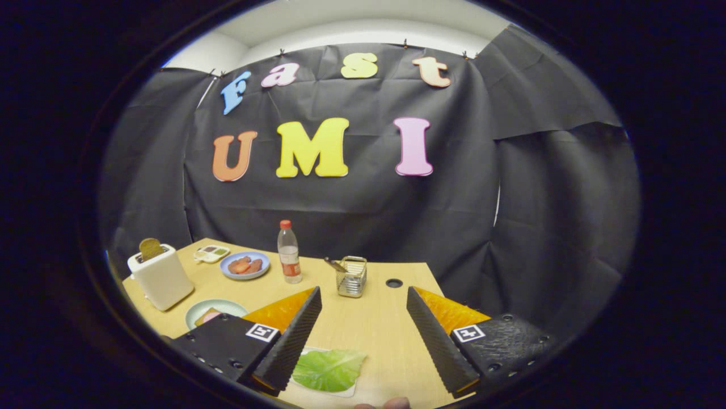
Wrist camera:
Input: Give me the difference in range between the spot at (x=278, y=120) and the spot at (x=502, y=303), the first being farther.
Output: Approximately 20.5 centimeters.
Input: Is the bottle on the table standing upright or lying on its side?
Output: Standing upright
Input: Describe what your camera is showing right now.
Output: Two gripper jaws reach over a light wooden table holding a white toaster, plates of food, a bottle, a metal wire holder and a green leaf, with colourful letters on a black cloth backdrop behind.
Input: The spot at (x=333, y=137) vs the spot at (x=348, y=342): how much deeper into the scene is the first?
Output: Approximately 48.7 centimeters.
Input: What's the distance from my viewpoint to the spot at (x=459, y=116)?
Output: Approximately 72.4 centimeters.
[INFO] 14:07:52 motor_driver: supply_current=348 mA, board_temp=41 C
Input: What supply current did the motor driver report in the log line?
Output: The motor driver reported a supply current of 348 mA.
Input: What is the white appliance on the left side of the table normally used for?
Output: Toasting bread
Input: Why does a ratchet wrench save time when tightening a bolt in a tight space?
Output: It turns the bolt in one direction and swings back freely, so you don't need to lift it off and reposition it after each stroke.
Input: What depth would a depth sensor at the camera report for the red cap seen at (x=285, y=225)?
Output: Approximately 48.9 centimeters.
